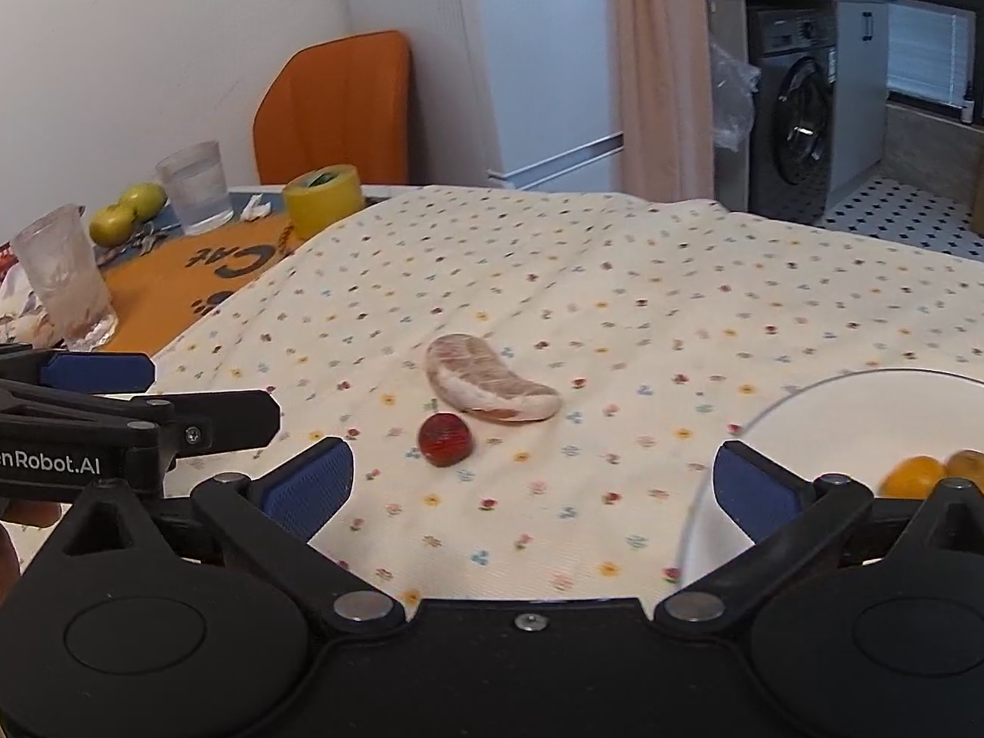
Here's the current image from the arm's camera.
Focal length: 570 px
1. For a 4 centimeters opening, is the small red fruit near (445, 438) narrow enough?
Yes.
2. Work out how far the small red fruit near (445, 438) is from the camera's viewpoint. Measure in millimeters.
254 millimeters or so.
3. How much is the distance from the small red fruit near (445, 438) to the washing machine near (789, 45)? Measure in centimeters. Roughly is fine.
Close to 164 centimeters.
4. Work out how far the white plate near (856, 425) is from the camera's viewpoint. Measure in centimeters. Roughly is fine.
Somewhere near 21 centimeters.
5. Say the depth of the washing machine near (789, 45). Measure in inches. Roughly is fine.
It's roughly 56 inches from the lens.
